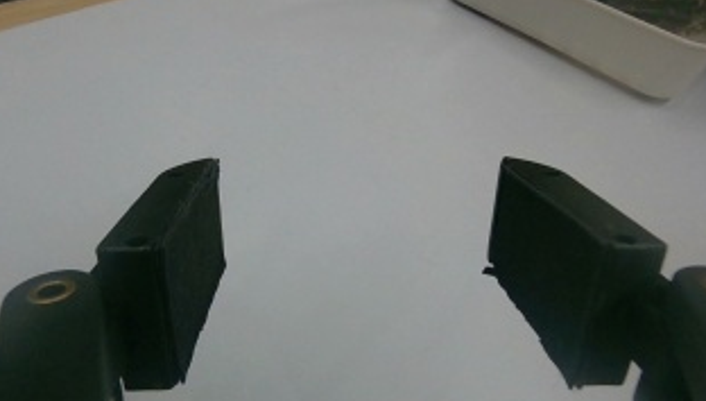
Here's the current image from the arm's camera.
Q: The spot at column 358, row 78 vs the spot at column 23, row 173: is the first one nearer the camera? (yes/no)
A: no
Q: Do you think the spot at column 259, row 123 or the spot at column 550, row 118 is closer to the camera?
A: That would be the spot at column 259, row 123.
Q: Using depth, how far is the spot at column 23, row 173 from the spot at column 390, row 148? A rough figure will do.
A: The distance is about 20 cm.
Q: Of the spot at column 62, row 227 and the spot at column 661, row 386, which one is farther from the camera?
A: The spot at column 62, row 227 sits farther back.
